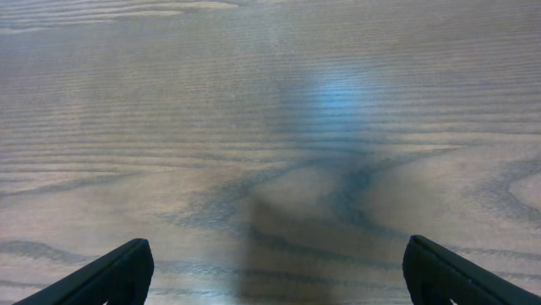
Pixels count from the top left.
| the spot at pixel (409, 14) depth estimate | 261 mm |
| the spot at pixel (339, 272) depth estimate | 182 mm |
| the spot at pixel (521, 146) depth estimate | 201 mm |
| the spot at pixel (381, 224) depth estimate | 191 mm |
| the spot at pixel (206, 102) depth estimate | 245 mm |
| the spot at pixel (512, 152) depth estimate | 200 mm |
